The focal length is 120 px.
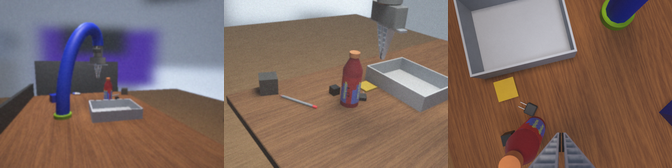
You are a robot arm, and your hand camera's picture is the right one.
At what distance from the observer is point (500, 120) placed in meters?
0.333

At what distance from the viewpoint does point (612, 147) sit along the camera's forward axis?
1.080ft

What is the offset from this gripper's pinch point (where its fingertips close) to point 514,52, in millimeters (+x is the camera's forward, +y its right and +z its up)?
(176, -128, 155)

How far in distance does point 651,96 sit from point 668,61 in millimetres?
110

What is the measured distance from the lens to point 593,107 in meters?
0.333

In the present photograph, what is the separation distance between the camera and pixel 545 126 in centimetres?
32.6

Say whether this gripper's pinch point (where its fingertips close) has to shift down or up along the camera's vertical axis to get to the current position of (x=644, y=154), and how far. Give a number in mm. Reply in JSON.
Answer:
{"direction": "down", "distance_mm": 121}

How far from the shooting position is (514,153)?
171 mm

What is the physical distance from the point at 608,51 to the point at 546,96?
21.5 centimetres

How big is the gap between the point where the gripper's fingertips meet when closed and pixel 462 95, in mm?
324

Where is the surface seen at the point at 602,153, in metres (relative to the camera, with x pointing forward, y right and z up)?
(0.329, 0.115, -0.188)

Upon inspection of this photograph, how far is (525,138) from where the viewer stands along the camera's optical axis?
205mm

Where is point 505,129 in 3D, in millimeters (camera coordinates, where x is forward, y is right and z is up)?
(332, -147, -125)

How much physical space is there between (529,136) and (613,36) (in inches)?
12.93

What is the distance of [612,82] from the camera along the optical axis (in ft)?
1.101

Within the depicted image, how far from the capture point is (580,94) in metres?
0.335

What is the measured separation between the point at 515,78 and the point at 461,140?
22.3 centimetres

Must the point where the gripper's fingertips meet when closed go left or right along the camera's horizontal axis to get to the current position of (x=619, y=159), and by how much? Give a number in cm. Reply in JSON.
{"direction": "right", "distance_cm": 15.9}

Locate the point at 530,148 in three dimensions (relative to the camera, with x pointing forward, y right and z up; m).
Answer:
(0.198, -0.048, -0.104)

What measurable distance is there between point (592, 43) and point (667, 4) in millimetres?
240

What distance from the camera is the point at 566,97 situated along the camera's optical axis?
33.4 centimetres

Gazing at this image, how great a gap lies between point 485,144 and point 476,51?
0.818ft
